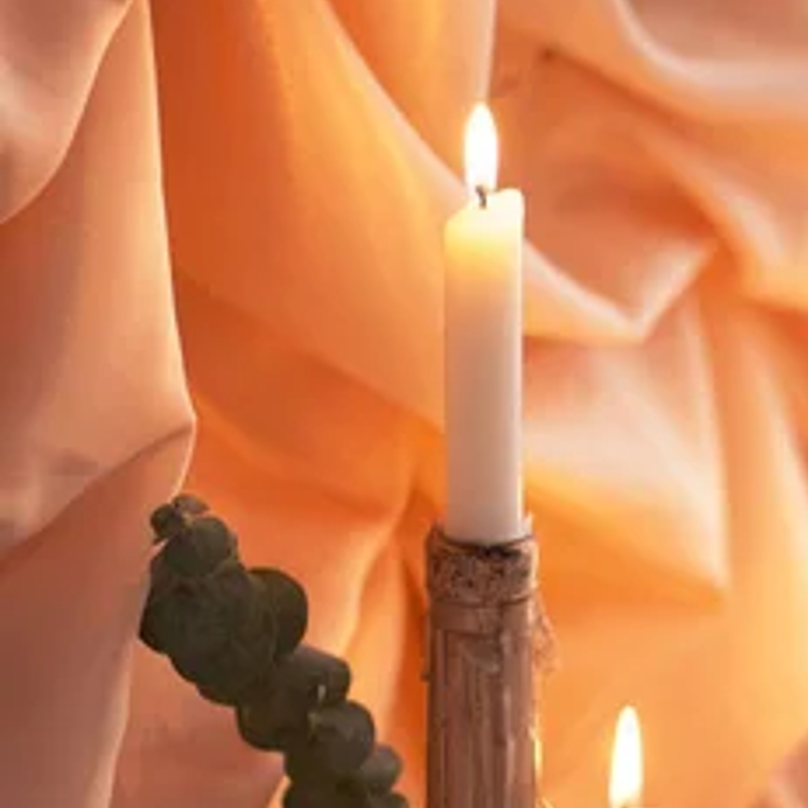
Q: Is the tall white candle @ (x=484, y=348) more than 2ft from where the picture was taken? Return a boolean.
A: True
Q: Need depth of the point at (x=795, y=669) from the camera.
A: The point at (x=795, y=669) appears at a camera distance of 5.3ft.
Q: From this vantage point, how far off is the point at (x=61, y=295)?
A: Relative to the camera, the point at (x=61, y=295) sits at a depth of 4.2ft.
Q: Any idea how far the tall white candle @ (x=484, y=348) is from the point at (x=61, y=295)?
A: The segment joining the tall white candle @ (x=484, y=348) and the point at (x=61, y=295) has a length of 0.4ft.
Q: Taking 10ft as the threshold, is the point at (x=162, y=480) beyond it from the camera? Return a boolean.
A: False
